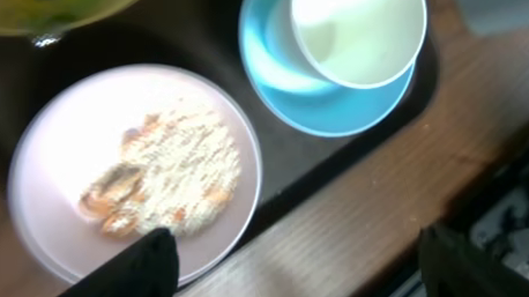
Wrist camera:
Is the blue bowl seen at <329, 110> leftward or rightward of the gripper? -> right
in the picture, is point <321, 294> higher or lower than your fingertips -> lower
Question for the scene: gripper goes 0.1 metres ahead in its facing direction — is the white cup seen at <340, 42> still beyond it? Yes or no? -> yes
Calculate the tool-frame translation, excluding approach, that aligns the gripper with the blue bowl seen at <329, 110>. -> 0.024 metres to the right, 0.041 metres down
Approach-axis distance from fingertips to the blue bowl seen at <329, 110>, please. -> around 0.164 metres
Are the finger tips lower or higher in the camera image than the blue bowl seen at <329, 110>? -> lower
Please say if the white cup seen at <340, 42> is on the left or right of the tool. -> right
